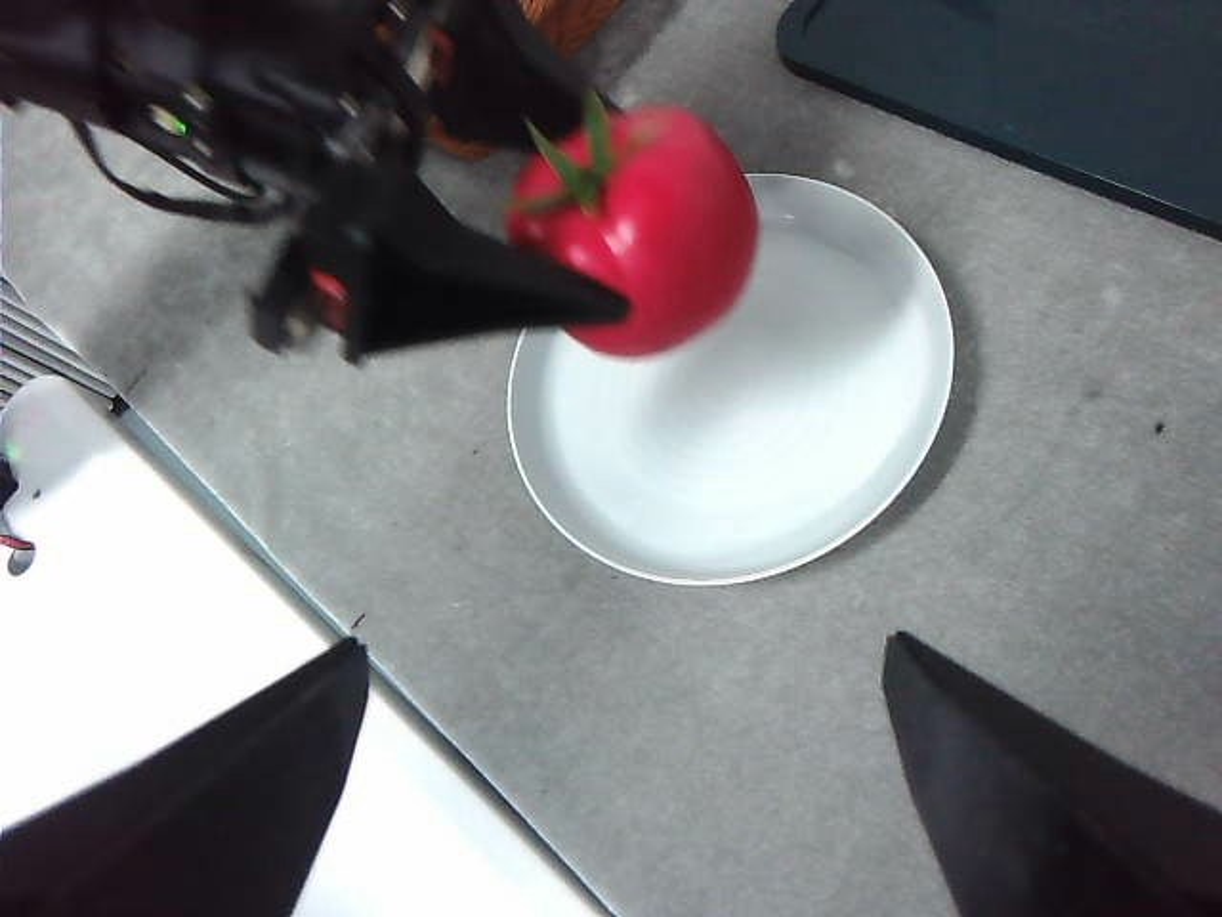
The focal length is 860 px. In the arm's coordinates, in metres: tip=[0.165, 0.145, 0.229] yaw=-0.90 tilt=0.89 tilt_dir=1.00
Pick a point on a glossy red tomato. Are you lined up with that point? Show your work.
Glossy red tomato: at (655, 218)
Going straight down, the gripper lands at: (842, 789)
Offset right in the image: about -0.017 m
Offset up in the image: about 0.140 m
Image right, in the arm's axes = (cos(yaw), sin(yaw)) = (cos(-0.90), sin(-0.90)) = (0.622, -0.783)
Image up, in the arm's axes = (-sin(yaw), cos(yaw)) = (0.783, 0.622)
Move = offset right * image right + offset up * image up = -0.017 * (0.622, -0.783) + 0.140 * (0.783, 0.622) = (0.099, 0.100) m
New position = tip + move = (0.165, 0.145) + (0.099, 0.100) = (0.264, 0.245) m
Distance to move = sqrt(0.099^2 + 0.100^2) = 0.141 m
Lined up (within 0.02 m)? 0.141 >= 0.02, so no
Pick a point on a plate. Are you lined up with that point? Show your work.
Plate: at (718, 459)
Going straight down, the gripper lands at: (842, 789)
Offset right in the image: about -0.035 m
Offset up in the image: about 0.126 m
Image right, in the arm's axes = (cos(yaw), sin(yaw)) = (cos(-0.90), sin(-0.90)) = (0.622, -0.783)
Image up, in the arm's axes = (-sin(yaw), cos(yaw)) = (0.783, 0.622)
Move = offset right * image right + offset up * image up = -0.035 * (0.622, -0.783) + 0.126 * (0.783, 0.622) = (0.077, 0.106) m
New position = tip + move = (0.165, 0.145) + (0.077, 0.106) = (0.242, 0.251) m
Distance to move = sqrt(0.077^2 + 0.106^2) = 0.131 m
Lined up (within 0.02 m)? 0.131 >= 0.02, so no
